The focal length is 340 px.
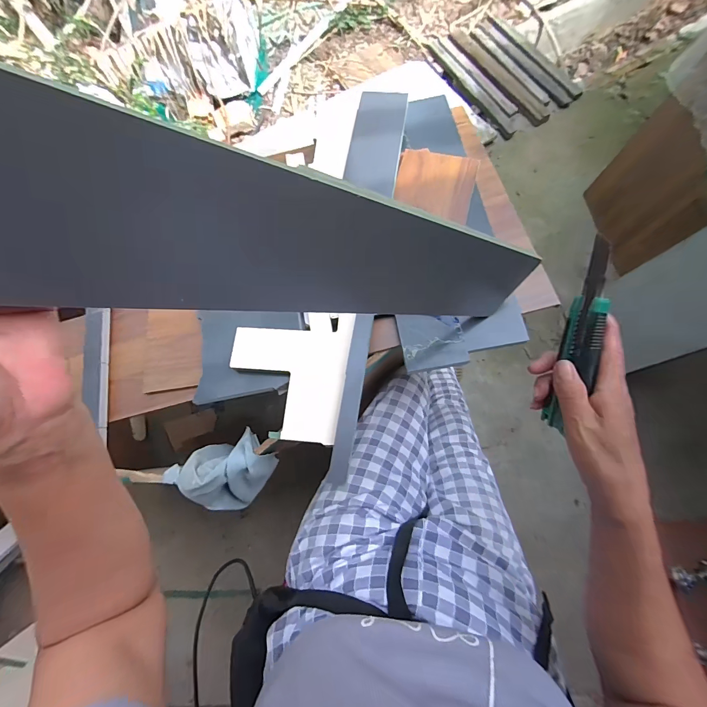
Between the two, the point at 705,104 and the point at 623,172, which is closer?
the point at 705,104

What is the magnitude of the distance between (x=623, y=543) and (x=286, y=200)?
2.100 ft

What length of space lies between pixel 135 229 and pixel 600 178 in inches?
60.90

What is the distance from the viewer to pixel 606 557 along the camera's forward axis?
30.1 centimetres

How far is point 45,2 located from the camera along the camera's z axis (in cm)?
173.1

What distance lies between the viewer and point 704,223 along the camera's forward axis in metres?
0.913

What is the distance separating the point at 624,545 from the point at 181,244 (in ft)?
2.257

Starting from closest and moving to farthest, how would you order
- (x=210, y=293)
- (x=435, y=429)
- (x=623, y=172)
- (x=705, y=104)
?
(x=210, y=293) < (x=435, y=429) < (x=705, y=104) < (x=623, y=172)

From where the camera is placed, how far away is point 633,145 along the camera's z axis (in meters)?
1.144

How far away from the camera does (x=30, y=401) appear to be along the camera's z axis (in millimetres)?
168

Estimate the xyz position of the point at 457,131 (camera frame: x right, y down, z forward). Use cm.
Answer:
(20.0, -42.7, 65.7)

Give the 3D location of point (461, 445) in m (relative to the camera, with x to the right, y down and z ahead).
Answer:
(0.210, 0.178, 0.663)

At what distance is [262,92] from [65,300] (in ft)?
5.775

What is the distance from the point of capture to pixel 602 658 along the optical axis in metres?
0.322

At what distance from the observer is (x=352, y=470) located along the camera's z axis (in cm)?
52.8

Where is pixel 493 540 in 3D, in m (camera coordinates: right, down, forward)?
(0.206, 0.274, 0.500)

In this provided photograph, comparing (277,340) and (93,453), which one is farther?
(277,340)

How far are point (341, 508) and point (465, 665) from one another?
0.851ft

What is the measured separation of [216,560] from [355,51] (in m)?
2.340

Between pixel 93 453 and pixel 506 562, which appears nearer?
pixel 93 453

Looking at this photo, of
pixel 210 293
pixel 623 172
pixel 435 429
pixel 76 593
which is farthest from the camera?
pixel 623 172

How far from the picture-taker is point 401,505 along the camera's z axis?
0.501m

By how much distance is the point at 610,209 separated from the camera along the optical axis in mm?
1241
